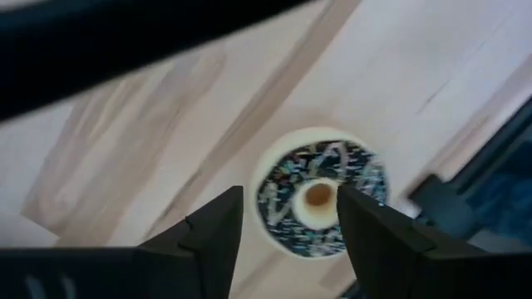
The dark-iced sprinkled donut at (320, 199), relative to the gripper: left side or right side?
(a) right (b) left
(a)
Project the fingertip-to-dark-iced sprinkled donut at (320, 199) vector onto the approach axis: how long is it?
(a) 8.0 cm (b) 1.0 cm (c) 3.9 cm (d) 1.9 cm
(c)
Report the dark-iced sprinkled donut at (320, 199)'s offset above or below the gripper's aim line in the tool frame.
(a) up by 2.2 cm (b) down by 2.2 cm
(b)
